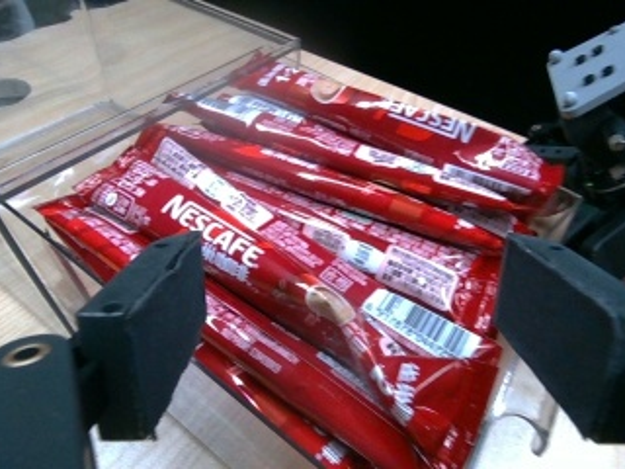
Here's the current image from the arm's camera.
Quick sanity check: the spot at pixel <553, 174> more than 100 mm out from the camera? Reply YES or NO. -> YES
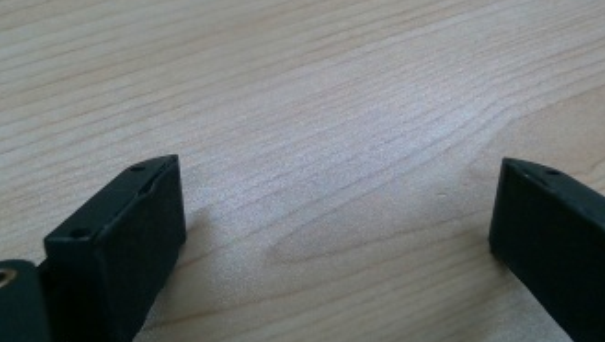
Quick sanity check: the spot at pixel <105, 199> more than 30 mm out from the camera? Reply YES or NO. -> YES
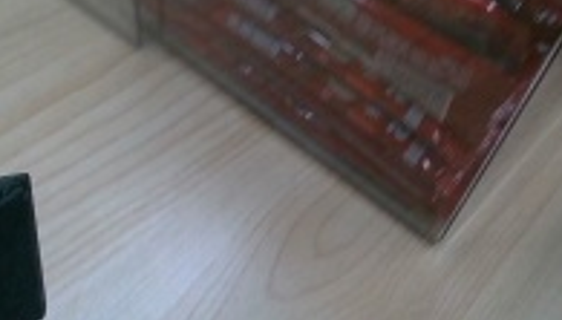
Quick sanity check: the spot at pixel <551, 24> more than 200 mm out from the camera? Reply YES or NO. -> NO
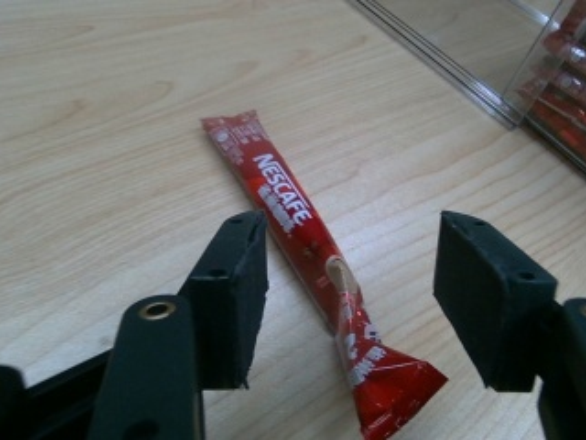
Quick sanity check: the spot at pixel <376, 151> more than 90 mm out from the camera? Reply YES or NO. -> YES
